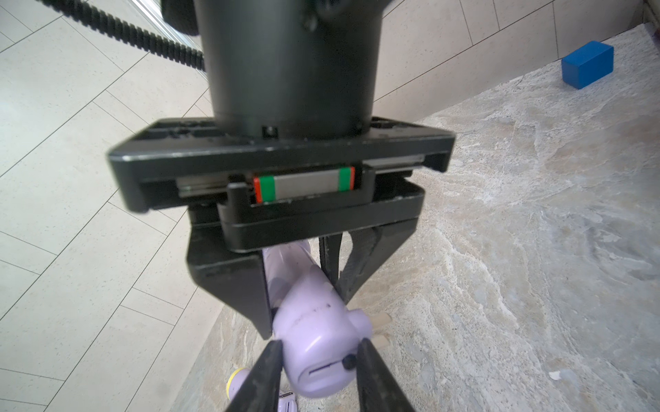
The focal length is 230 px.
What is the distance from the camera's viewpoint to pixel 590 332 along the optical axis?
0.170 metres

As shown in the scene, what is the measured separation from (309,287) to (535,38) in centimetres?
51.2

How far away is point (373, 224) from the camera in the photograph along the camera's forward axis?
85 millimetres

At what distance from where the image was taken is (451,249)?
27.3 centimetres

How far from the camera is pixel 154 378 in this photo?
0.502 m

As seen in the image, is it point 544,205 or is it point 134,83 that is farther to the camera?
point 134,83

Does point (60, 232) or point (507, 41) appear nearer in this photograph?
point (507, 41)

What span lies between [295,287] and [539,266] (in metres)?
0.232

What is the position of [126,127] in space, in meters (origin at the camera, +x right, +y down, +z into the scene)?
(-0.429, -0.185, 0.510)

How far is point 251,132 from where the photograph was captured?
68 millimetres

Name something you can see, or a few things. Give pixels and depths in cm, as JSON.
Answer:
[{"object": "small black knob", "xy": [348, 362], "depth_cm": 9.9}, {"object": "blue block", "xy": [587, 64], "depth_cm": 25.9}]

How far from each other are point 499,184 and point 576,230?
0.086m

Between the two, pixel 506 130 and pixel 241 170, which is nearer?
pixel 241 170

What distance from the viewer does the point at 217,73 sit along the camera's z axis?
0.067 m

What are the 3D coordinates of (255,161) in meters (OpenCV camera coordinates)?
(-0.017, -0.013, 0.061)

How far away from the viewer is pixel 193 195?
2.59 inches

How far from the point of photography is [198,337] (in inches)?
22.22

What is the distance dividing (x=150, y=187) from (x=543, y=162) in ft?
1.172
